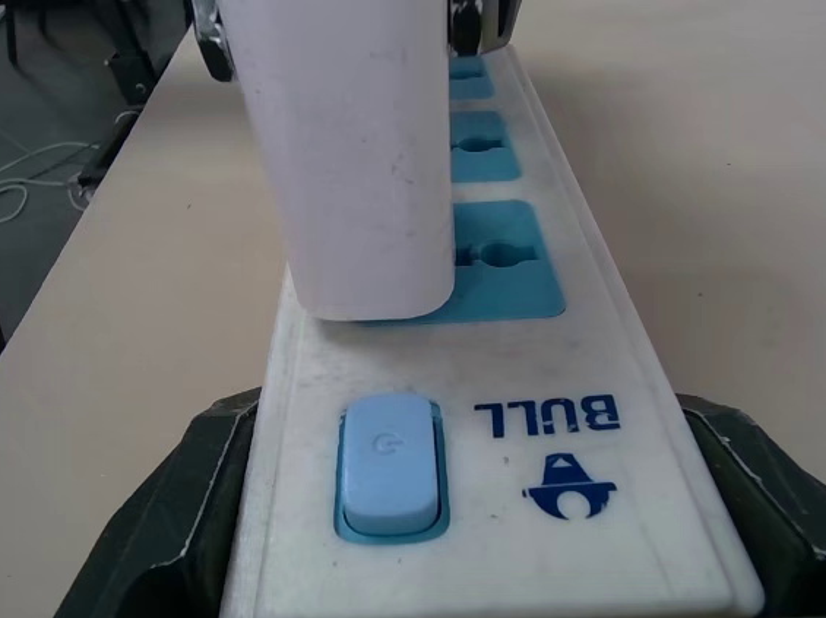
(1) To grasp the switch, what opening width is needed? In cm, please.
Solution: Approx. 1.1 centimetres
(2) how long is the switch
In cm, please.
Solution: Approx. 1.7 centimetres
